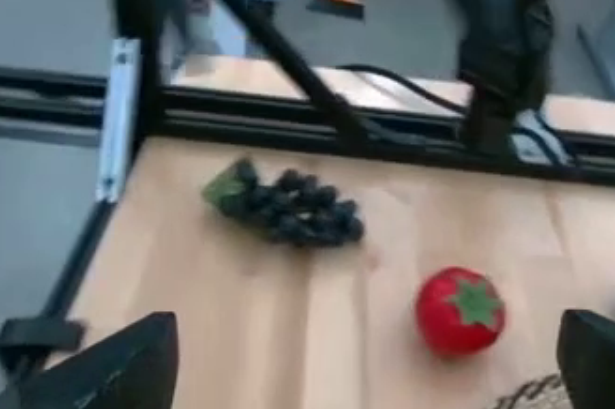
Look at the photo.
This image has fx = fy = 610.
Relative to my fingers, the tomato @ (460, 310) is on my right.
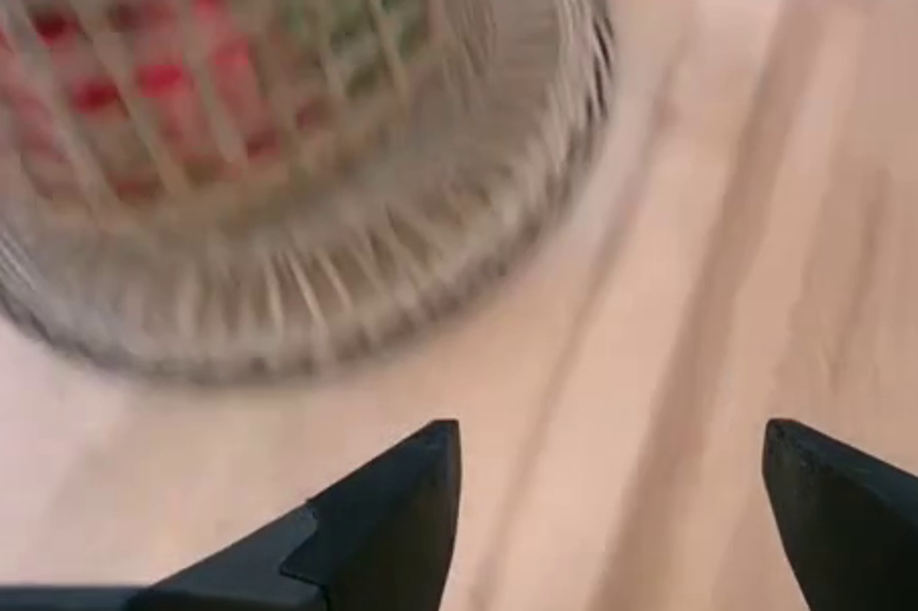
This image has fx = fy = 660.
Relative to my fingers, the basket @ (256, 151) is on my left.
